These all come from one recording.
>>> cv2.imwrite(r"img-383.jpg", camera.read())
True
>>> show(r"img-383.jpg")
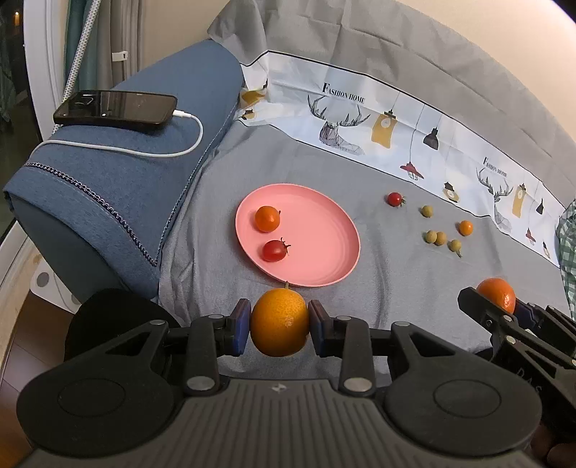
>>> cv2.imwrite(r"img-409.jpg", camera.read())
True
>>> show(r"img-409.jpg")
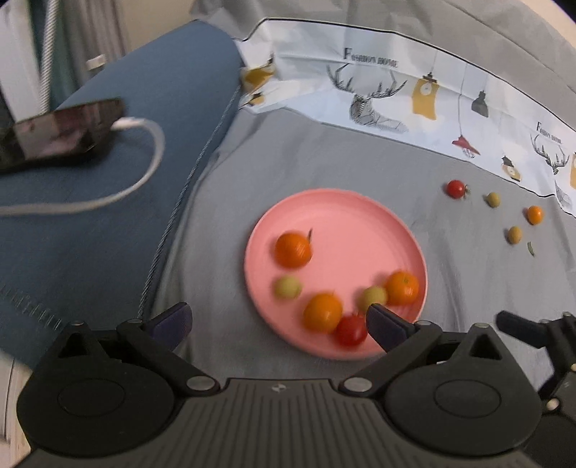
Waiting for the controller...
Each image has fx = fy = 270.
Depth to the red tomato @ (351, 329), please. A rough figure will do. 0.23m
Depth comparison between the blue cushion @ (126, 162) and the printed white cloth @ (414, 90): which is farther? the printed white cloth
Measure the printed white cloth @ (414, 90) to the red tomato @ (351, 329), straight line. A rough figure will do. 0.56m
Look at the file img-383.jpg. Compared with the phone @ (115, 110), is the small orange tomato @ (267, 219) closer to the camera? no
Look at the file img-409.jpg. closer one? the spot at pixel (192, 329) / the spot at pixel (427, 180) the spot at pixel (192, 329)
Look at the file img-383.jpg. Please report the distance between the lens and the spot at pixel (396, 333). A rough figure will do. 0.09m
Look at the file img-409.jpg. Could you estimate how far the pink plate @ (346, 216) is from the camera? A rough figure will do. 0.33m
